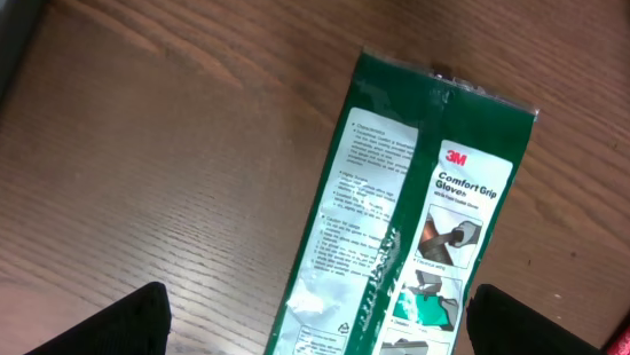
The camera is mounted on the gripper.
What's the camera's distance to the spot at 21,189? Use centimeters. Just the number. 25.1
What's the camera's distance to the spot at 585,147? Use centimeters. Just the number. 29.1
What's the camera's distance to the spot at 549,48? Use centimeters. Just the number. 28.3
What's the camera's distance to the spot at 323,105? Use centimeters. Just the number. 26.8
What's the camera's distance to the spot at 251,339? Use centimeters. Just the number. 27.3
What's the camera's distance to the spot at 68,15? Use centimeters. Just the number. 24.8
